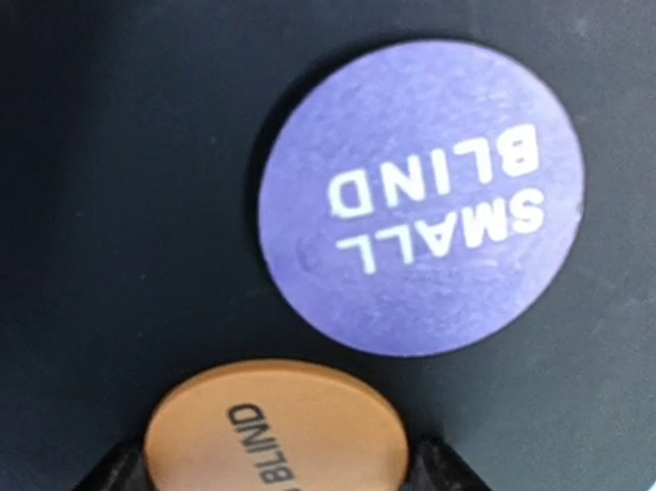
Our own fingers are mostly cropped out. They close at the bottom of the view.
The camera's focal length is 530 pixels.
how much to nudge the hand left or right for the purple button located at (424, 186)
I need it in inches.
0.8 inches to the right
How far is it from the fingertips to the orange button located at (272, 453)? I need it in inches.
0.4 inches
